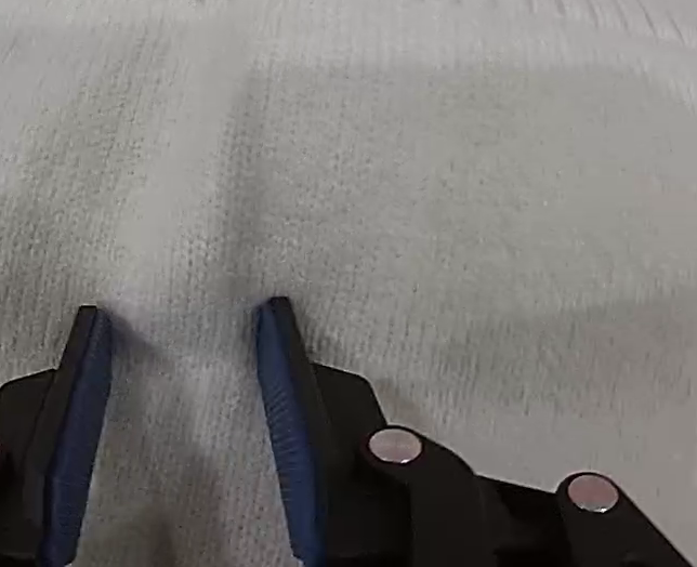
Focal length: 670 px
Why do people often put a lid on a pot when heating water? A lid keeps the heat in, so the water boils sooner.
Which object, the surface at column 372, row 158 or the surface at column 289, row 373, has more distance to the camera? The surface at column 372, row 158.
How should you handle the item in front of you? Pinch gently, without snagging it.
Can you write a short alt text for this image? A robot gripper with blue-lined fingers reaches toward off-white knitted fabric.
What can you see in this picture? My open black gripper with ridged blue pads is above a pale knitted fabric that fills the view.
